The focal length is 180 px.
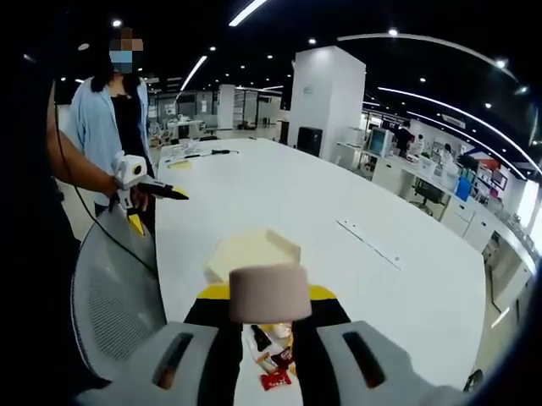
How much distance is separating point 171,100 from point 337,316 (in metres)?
7.464

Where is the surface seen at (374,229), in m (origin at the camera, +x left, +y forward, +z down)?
(-0.391, 0.573, 0.090)

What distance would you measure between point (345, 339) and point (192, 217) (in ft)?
1.886

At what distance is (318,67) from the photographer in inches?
96.24

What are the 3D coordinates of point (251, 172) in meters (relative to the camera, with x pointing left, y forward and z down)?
(0.090, 0.959, -0.176)

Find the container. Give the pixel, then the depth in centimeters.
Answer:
(252, 254), 43.7 centimeters

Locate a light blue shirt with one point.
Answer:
(102,127)

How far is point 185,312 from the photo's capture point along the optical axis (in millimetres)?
275

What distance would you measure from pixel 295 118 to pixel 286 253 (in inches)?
134.67

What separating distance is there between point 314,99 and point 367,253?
123.72 inches

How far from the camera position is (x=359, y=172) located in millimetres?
2841

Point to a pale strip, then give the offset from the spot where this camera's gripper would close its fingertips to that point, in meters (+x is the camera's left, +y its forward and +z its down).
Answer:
(372, 244), offset (-0.325, 0.375, 0.070)

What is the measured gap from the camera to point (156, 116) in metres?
5.163

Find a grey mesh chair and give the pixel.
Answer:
(114, 296)

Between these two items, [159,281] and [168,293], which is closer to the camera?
[168,293]

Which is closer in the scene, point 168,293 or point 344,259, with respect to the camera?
point 168,293

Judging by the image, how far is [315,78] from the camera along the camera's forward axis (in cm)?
259.4

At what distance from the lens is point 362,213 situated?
67.1 centimetres

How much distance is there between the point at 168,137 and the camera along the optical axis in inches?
192.55

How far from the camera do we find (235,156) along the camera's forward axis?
1.232m

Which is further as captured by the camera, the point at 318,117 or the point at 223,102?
the point at 223,102
